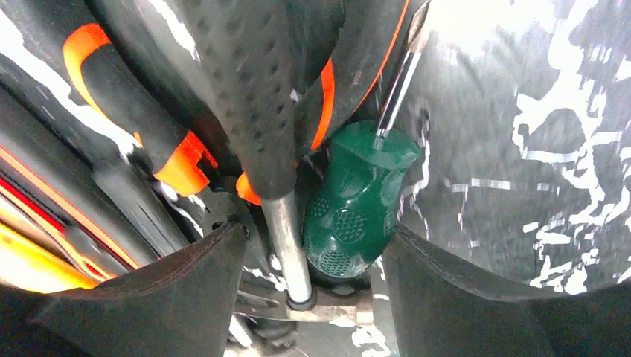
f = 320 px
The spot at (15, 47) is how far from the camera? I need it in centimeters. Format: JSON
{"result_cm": 10.5}
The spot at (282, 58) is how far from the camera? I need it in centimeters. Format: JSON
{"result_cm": 7.8}
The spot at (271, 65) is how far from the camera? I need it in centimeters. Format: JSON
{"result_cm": 7.7}
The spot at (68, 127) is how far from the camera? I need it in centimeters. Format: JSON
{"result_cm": 12.4}
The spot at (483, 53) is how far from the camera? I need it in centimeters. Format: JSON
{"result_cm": 10.0}
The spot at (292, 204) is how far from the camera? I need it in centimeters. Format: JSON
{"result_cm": 12.0}
